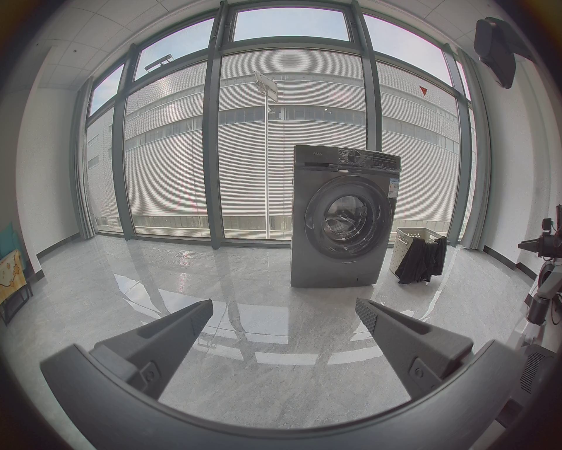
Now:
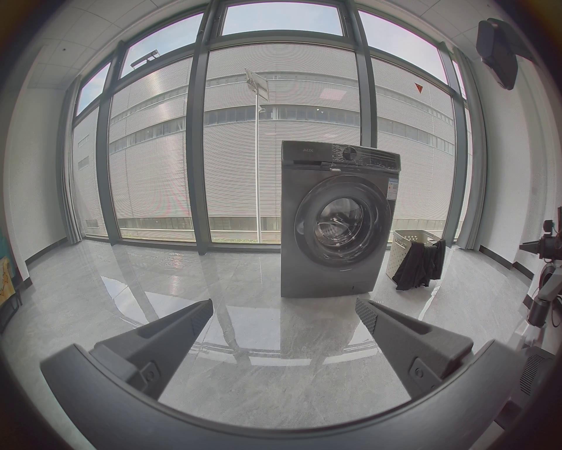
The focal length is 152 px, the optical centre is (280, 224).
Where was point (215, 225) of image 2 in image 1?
[225, 223]
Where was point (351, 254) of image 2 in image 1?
[356, 247]
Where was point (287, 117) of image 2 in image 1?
[296, 118]
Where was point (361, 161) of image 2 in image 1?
[364, 163]
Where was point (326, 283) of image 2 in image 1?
[332, 274]
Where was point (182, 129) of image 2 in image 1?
[192, 129]
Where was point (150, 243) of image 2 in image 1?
[162, 239]
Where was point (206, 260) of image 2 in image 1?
[220, 254]
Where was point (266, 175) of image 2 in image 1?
[275, 174]
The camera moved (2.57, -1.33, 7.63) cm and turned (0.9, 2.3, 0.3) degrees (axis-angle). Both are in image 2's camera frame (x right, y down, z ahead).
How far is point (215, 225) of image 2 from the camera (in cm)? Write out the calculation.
In image 1: (225, 223)
Lens distortion: small
With the camera's turn undone = (225, 223) rotated by (-0.9, -2.3, -0.3) degrees = (218, 226)
Disparity in x = 218 − 215 = 3 px, too small to triangulate
Depth ≈ 140.2 cm
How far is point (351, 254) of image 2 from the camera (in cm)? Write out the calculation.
In image 1: (356, 247)
Lens distortion: small
With the camera's turn undone = (356, 247) rotated by (-0.9, -2.3, -0.3) degrees = (349, 249)
Disparity in y = 249 − 254 = -5 px, too small to triangulate
Depth ≈ 71.7 cm
